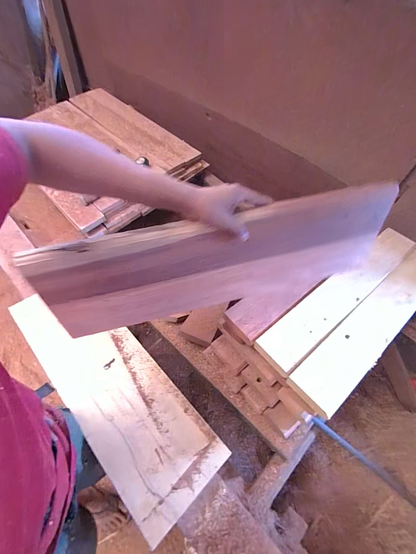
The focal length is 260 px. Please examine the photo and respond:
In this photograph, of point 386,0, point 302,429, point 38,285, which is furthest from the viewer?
point 386,0

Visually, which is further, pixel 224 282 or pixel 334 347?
pixel 334 347

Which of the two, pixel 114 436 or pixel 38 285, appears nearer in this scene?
pixel 38 285

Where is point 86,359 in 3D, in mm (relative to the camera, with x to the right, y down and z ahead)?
(-328, 222, 694)

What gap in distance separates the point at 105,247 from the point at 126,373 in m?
0.408

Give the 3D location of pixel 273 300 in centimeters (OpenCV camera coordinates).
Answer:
(18.7, 6.8, 73.2)

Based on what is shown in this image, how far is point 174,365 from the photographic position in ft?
3.840

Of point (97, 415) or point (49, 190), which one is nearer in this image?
point (97, 415)

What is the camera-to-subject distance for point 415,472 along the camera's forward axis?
0.915m

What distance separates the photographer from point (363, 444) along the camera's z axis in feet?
3.061

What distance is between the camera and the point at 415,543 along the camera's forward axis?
78.9 centimetres

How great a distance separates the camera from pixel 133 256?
0.440m

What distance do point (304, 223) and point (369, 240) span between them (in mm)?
206

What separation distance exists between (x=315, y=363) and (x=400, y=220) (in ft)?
2.755

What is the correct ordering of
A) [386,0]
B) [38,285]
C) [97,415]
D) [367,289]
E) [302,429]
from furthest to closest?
1. [386,0]
2. [367,289]
3. [302,429]
4. [97,415]
5. [38,285]

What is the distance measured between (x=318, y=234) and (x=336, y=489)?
3.007 feet

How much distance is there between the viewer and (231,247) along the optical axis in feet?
1.569

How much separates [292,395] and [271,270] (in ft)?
1.014

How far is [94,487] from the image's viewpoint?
114.0 cm

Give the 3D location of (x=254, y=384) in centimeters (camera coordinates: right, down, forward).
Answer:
(12.5, 29.1, 69.4)

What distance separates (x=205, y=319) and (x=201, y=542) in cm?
55.7

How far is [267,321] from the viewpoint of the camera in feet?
2.258

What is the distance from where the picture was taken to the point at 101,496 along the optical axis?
1.133 metres
